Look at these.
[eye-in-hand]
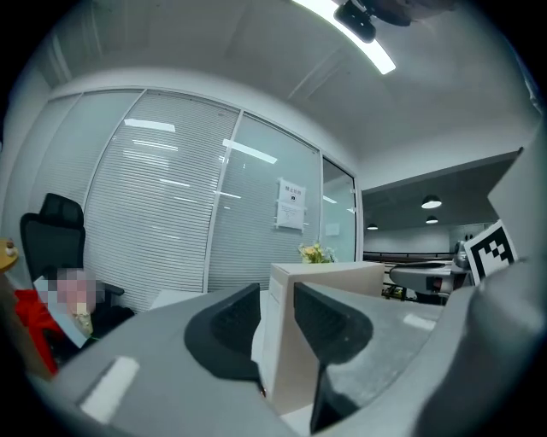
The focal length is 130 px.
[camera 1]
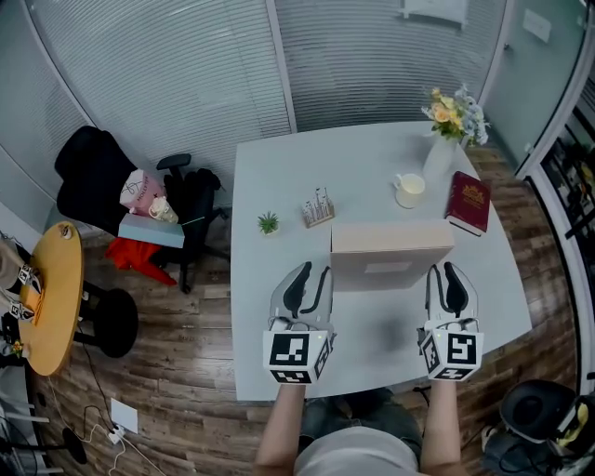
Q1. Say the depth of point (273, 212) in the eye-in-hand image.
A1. 1.12 m

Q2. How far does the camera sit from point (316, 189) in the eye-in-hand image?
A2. 1.41 m

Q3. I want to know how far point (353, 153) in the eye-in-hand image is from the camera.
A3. 1.99 m

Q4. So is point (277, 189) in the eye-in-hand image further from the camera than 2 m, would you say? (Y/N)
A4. N

